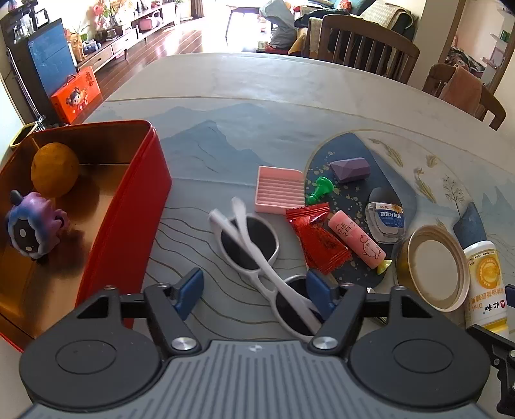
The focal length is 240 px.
Splitting the picture with one vertical line so the red packet @ 322,242 and the round lid land on different sides, which side gets the red packet @ 322,242: left or right?
Answer: left
Would the horizontal pixel coordinate of the centre be smaller than that of the red tin box @ 129,206?
Answer: no
If you guide a person sharing the camera's view toward the round lid by clock directions, with 12 straight ahead, is it closer to 3 o'clock or 9 o'clock?
Answer: 3 o'clock
